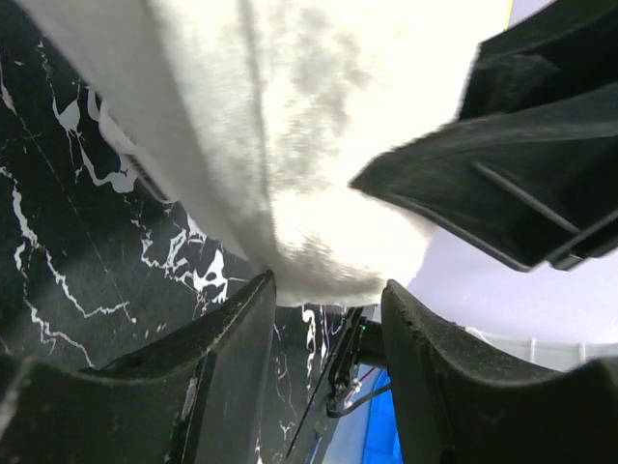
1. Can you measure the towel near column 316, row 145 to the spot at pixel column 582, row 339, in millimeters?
approx. 884 millimeters
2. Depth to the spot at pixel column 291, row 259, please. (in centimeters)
approx. 13.2 centimeters
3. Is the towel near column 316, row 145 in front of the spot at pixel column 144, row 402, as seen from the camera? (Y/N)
N
